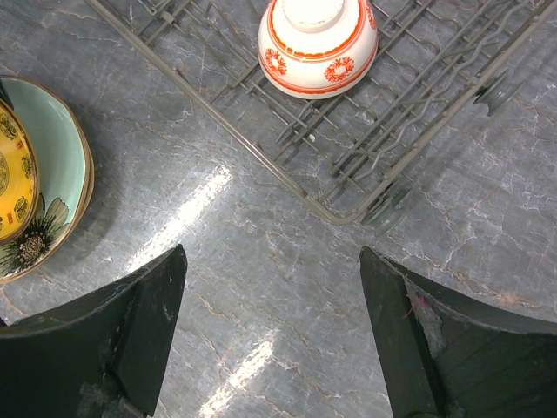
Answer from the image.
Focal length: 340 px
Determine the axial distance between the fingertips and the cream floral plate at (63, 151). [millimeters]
Something like 173 mm.
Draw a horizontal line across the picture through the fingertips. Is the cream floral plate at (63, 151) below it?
No.
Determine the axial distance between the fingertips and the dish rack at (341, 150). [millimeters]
Something like 175 mm.
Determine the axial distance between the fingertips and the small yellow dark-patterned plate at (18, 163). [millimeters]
Something like 155 mm.
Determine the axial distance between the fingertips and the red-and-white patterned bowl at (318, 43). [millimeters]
Something like 201 mm.
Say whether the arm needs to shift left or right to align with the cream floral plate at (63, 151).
For the cream floral plate at (63, 151), it's left.
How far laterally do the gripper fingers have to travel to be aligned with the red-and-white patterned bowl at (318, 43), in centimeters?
Approximately 3.7 cm right.
